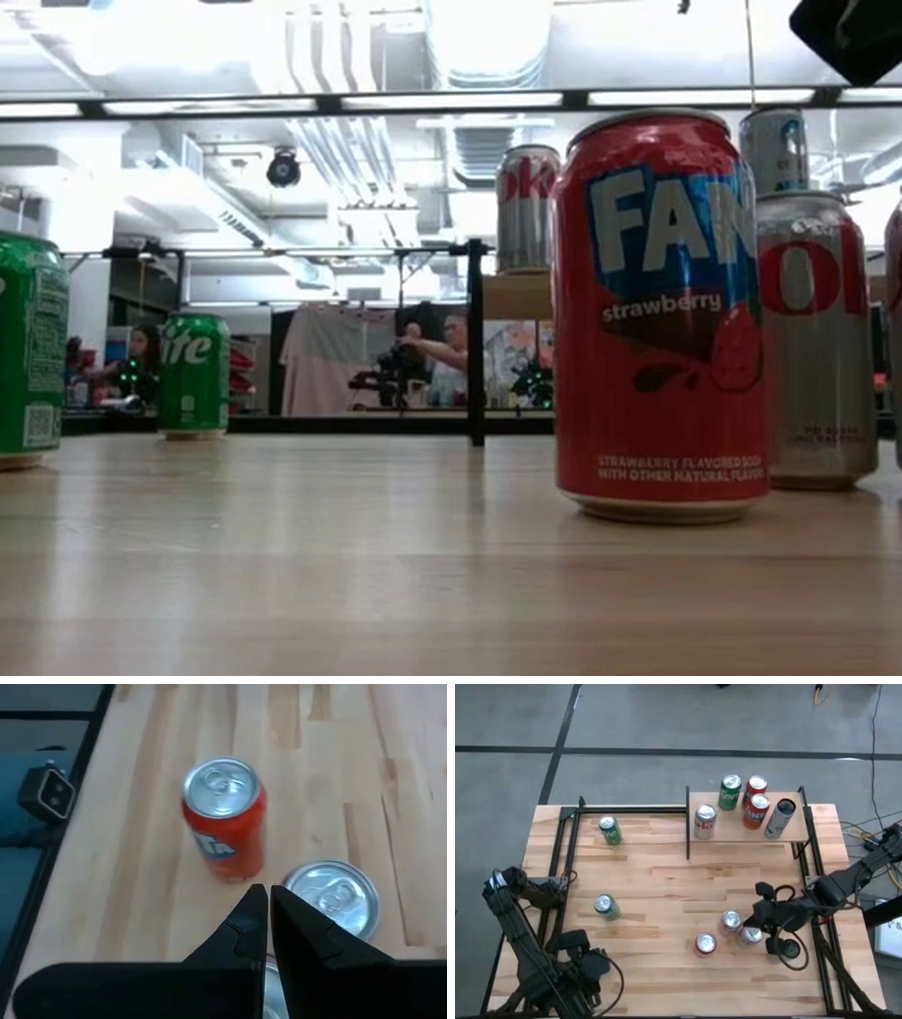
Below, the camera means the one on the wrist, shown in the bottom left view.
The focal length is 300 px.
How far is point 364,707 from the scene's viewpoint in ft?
1.28

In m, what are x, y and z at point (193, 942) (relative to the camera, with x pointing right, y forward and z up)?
(-0.028, 0.291, -0.086)

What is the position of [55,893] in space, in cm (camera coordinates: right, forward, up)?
(-17.7, 33.2, -4.5)

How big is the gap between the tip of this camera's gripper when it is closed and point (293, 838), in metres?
0.22

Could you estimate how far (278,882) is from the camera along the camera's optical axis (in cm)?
30.5

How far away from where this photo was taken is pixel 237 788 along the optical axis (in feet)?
0.70

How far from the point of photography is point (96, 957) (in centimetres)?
30.0

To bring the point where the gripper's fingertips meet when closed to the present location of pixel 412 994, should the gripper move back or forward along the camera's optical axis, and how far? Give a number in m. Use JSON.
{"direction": "back", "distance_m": 0.075}

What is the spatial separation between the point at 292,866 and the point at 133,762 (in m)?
0.24

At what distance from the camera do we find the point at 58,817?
13.76 inches

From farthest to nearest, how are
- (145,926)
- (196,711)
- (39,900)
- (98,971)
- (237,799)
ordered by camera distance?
1. (196,711)
2. (39,900)
3. (145,926)
4. (237,799)
5. (98,971)

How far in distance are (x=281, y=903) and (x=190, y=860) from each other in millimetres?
247

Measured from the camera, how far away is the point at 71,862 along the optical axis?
346 mm

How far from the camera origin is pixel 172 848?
336 millimetres

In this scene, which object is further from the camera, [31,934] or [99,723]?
[99,723]

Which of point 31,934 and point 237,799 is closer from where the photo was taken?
point 237,799

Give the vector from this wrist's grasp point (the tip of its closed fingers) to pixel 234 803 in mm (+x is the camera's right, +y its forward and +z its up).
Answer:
(-10, 100, 50)

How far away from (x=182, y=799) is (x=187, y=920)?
132 millimetres

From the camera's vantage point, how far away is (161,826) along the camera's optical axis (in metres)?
0.35

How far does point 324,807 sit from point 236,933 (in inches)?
11.62

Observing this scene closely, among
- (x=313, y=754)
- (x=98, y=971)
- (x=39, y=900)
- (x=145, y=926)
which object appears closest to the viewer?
(x=98, y=971)

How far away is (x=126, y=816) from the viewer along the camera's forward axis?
0.36 meters

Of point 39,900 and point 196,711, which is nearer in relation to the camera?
point 39,900

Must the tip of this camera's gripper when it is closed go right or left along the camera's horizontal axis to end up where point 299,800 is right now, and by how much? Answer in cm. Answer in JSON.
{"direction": "right", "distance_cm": 6.9}

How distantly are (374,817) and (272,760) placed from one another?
0.455ft

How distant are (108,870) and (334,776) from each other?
0.28m

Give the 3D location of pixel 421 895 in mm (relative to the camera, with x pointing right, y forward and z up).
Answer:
(192, 280, -43)
